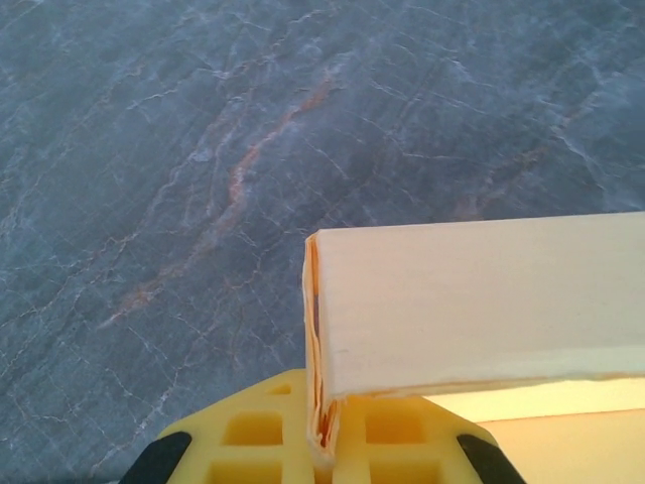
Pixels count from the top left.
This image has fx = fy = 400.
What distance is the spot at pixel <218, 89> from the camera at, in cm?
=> 21.7 centimetres
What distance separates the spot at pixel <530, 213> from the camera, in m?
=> 0.179 metres
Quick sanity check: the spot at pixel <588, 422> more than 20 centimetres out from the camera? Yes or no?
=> no
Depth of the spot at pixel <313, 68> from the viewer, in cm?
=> 21.0 centimetres
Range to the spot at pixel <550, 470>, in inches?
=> 5.4 inches
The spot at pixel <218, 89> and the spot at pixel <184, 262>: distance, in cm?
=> 9.7 centimetres
